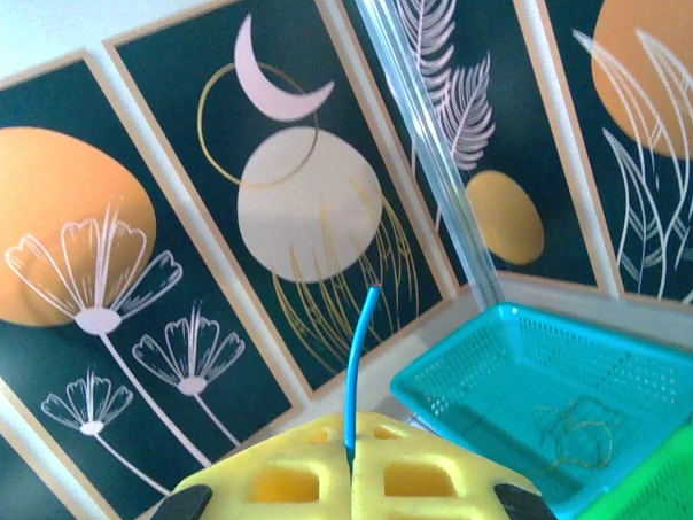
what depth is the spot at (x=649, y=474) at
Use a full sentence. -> From where the picture was taken, the spot at (x=649, y=474) is about 16.9 inches away.
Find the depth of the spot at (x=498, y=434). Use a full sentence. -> The spot at (x=498, y=434) lies at roughly 26.3 inches from the camera.
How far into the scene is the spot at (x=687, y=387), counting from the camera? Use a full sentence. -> The estimated depth of the spot at (x=687, y=387) from the camera is 19.9 inches.
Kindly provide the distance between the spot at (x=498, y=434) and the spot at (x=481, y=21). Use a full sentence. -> Measured in 3D, the distance from the spot at (x=498, y=434) to the spot at (x=481, y=21) is 23.0 inches.
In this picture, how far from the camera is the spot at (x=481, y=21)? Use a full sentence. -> The camera's distance to the spot at (x=481, y=21) comes out to 24.3 inches.
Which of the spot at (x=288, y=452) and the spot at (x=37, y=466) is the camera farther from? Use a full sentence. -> Between the spot at (x=288, y=452) and the spot at (x=37, y=466), the more distant from the lens is the spot at (x=37, y=466).
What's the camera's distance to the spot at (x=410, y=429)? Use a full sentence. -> From the lens, the spot at (x=410, y=429) is about 3.2 inches away.
